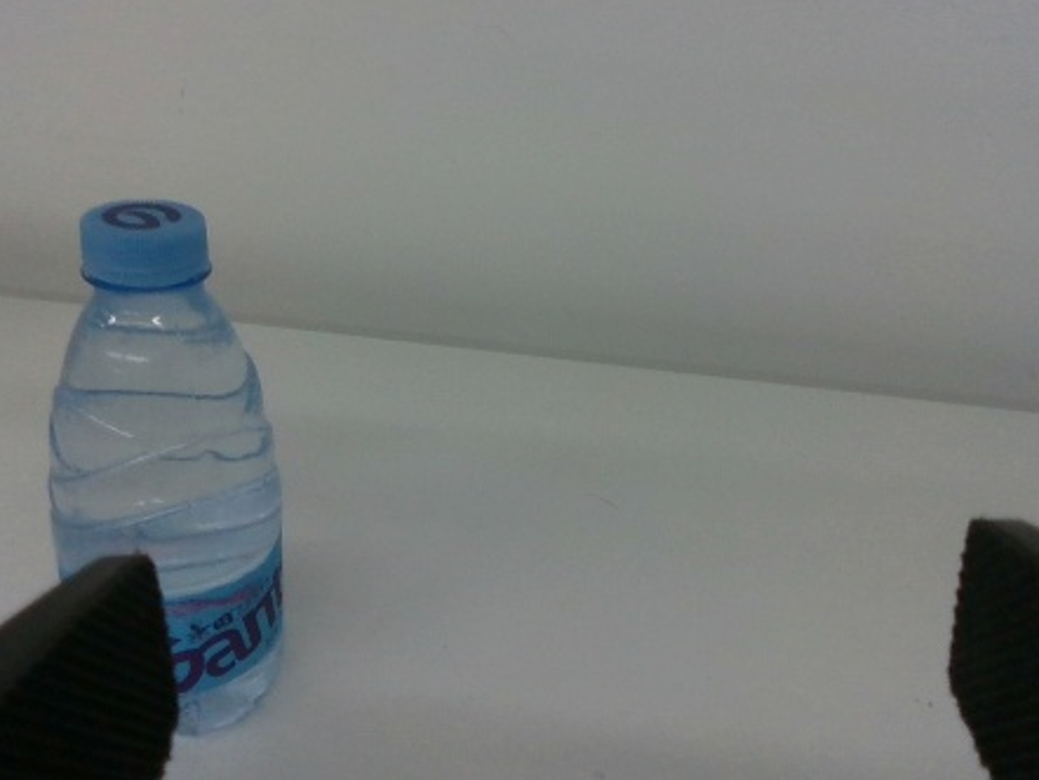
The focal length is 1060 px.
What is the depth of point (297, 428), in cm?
50.0
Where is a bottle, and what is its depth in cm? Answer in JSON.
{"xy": [165, 494], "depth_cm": 29.2}
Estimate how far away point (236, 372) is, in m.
0.30
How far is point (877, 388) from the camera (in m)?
0.65
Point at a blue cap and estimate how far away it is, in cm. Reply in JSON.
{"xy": [144, 252], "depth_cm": 26.9}
